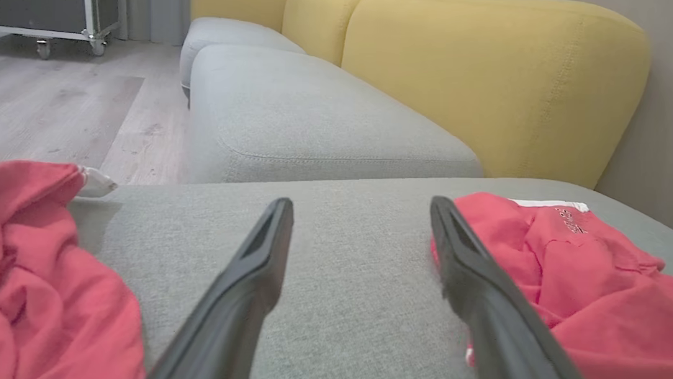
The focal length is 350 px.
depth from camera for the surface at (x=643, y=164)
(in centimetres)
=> 74.7 centimetres
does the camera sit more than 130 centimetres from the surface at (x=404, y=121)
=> nope
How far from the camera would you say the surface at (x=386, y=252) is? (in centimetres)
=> 28.5 centimetres
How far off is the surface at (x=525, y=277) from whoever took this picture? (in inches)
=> 9.3 inches
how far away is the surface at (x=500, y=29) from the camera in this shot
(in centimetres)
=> 75.3 centimetres
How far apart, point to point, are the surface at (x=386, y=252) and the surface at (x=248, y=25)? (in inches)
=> 86.7 inches
